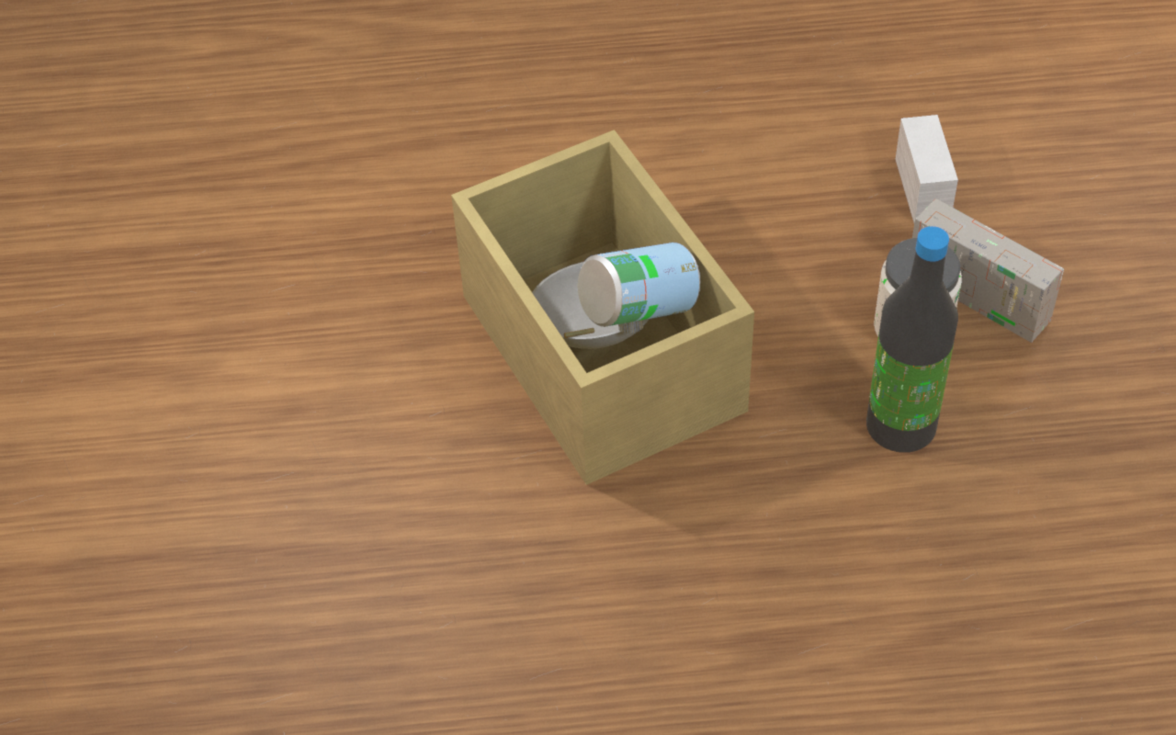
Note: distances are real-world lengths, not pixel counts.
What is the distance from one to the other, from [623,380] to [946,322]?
1.071 ft

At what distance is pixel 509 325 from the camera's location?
80.78 inches

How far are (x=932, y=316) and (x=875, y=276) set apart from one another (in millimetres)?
319

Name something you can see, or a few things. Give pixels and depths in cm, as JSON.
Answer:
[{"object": "block", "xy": [924, 163], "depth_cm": 220.5}, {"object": "can", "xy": [638, 284], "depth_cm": 193.0}]

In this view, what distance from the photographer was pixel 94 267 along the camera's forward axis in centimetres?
223.3

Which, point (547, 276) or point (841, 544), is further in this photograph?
point (547, 276)

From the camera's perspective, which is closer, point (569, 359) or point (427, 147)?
point (569, 359)

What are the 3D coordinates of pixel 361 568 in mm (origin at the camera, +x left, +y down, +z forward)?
(234, 207, 1968)

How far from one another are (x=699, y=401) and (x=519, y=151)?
1.577 ft

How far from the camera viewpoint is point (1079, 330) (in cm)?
213.4

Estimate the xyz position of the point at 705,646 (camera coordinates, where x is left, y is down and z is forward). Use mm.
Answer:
(-117, 278, 1900)

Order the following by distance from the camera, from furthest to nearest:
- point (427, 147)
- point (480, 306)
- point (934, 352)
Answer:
point (427, 147)
point (480, 306)
point (934, 352)

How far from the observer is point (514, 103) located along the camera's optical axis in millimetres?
2383

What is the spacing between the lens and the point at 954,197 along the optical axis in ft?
7.25

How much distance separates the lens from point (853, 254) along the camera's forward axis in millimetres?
2213

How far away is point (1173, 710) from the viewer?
6.043 feet

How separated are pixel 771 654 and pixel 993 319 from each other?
0.50m

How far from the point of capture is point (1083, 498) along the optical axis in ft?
6.55
